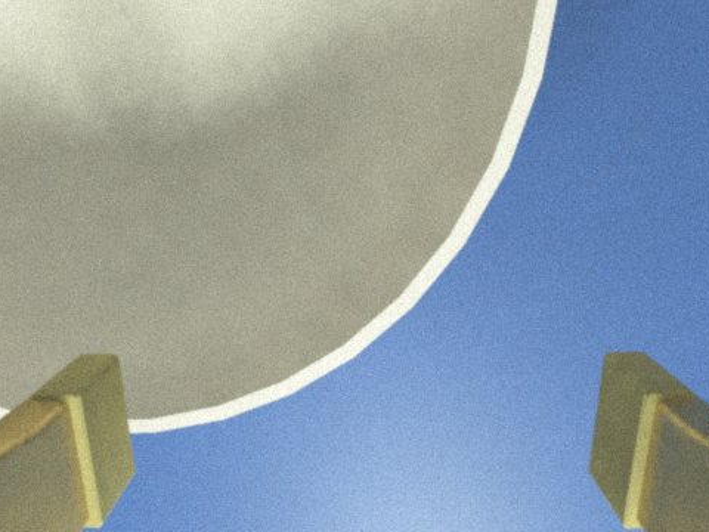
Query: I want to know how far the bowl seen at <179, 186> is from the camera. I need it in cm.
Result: Judging by eye, the bowl seen at <179, 186> is 13.9 cm from the camera.
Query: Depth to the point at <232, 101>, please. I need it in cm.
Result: The range from the camera to the point at <232, 101> is 13.3 cm.
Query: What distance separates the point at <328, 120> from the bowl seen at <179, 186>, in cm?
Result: The point at <328, 120> and the bowl seen at <179, 186> are 4.5 cm apart.
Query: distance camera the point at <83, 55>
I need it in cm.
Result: From where the picture was taken, the point at <83, 55> is about 13.1 cm away.
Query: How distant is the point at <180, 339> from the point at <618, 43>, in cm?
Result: The point at <618, 43> and the point at <180, 339> sit about 13.2 cm from each other.
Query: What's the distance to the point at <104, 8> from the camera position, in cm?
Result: The camera sees the point at <104, 8> at a depth of 12.8 cm.
